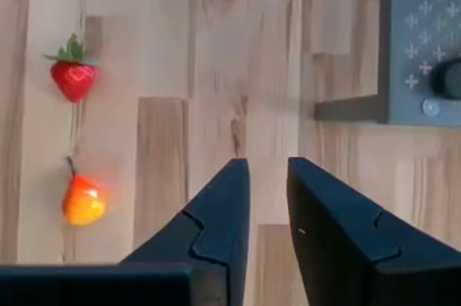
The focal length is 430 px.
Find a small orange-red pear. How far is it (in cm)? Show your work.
Position in the image: (80, 200)
Opposite edges: (67, 191), (105, 197)
Size in pixels = √((105 - 67)² + (197 - 191)²) = 38 px
Real size ≈ 2.7 cm
Distance from the camera = focal length · real size / size in pixels = 430 · 2.7 / 38 = 30.6 cm
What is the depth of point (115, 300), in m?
0.034
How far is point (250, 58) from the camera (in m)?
0.351
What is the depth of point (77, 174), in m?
0.330
